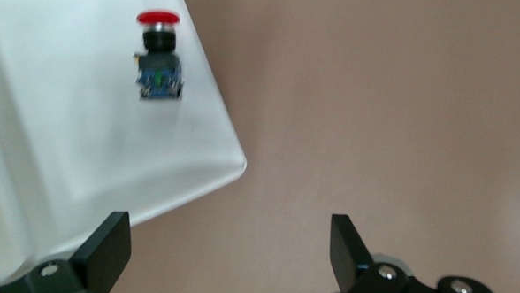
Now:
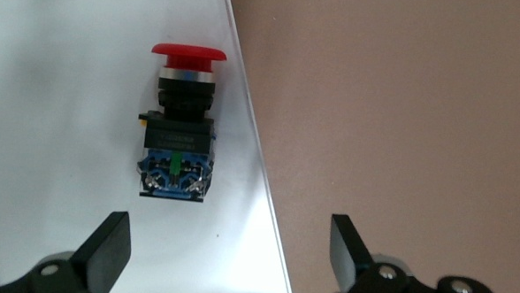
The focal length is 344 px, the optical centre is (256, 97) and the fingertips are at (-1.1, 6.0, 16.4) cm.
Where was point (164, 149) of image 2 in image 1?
[150, 70]
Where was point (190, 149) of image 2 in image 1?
[165, 67]
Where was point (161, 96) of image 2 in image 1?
[145, 42]
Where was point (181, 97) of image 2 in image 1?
[156, 40]
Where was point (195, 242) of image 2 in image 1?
[180, 135]
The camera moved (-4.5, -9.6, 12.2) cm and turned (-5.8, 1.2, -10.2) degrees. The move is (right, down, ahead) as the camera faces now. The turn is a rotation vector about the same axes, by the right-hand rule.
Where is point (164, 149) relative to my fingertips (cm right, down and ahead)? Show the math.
Match in image 1: (150, 70)
Lens distortion: small
Without the rotation = (150, 70) rotated by (5.8, -1.2, 10.2) degrees = (150, 15)
Parallax in y = 15 − 149 = -134 px
Pixels from centre = 15 − 97 = -82 px
Depth = (focal length × move down − pixels from centre × move ahead) / parallax = (344 × (-9.6) − (-82) × 12.2) / (-134) = (-3302.4 − (-1000.4)) / (-134) = -2302 / (-134) = 17.2 cm
Right of the camera = (x − centre x) × depth / focal length = (164 − 256) × 17.2 / 344 = -4.6 cm
Down from the camera = (y − centre y) × depth / focal length = (149 − 97) × 17.2 / 344 = 2.6 cm
Offset = (right, down, depth) − fingertips = (-4.6, 2.6, 17.2) − (-1.1, 6.0, 16.4) = (-3.5, -3.4, 0.8) cm
Between the fingers? no
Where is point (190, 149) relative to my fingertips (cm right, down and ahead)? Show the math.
Match in image 1: (165, 67)
Lens distortion: small
Without the rotation = (165, 67) rotated by (5.8, -1.2, 10.2) degrees = (166, 15)
Parallax in y = 15 − 149 = -134 px
Pixels from centre = 15 − 97 = -82 px
Depth = (focal length × move down − pixels from centre × move ahead) / parallax = (344 × (-9.6) − (-82) × 12.2) / (-134) = (-3302.4 − (-1000.4)) / (-134) = -2302 / (-134) = 17.2 cm
Right of the camera = (x − centre x) × depth / focal length = (190 − 256) × 17.2 / 344 = -3.3 cm
Down from the camera = (y − centre y) × depth / focal length = (149 − 97) × 17.2 / 344 = 2.6 cm
Offset = (right, down, depth) − fingertips = (-3.3, 2.6, 17.2) − (-1.1, 6.0, 16.4) = (-2.2, -3.4, 0.8) cm
Between the fingers? no
